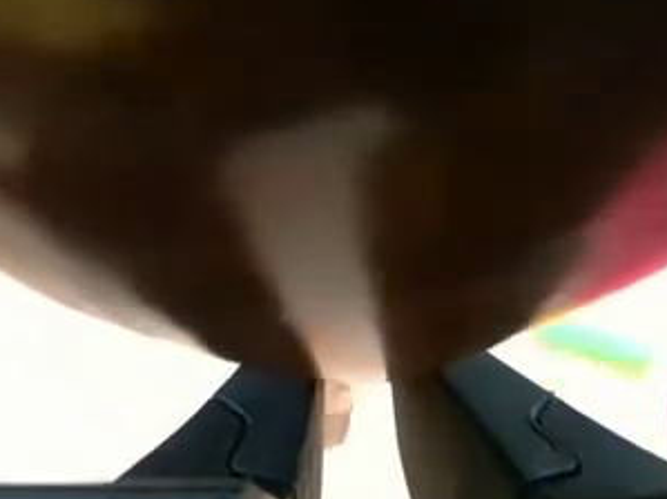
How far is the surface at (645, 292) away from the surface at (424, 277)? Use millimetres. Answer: The distance is about 414 millimetres.
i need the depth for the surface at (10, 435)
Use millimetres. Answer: 321 millimetres, roughly.
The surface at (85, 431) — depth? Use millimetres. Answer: Roughly 325 millimetres.
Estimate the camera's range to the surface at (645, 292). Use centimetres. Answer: About 43.7 centimetres from the camera.
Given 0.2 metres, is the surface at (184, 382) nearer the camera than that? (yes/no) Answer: No
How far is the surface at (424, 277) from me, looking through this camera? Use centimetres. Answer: I'd estimate 6.3 centimetres.
